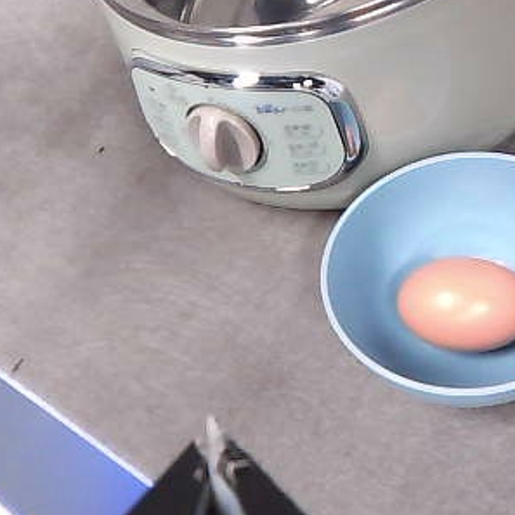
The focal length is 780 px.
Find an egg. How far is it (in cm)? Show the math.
Location: (462, 302)
Edge pixels: (466, 257), (466, 351)
Size in pixels = 351 - 257 = 94 px
Real size ≈ 4.3 cm
Depth = focal length * real size / size in pixels = 780 * 4.3 / 94 = 35.7 cm
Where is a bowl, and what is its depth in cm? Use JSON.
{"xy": [507, 210], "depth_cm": 36.8}
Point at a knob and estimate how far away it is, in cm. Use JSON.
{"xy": [229, 146], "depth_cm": 36.4}
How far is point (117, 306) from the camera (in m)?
0.45
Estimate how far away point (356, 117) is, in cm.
34.4
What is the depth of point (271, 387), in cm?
39.5
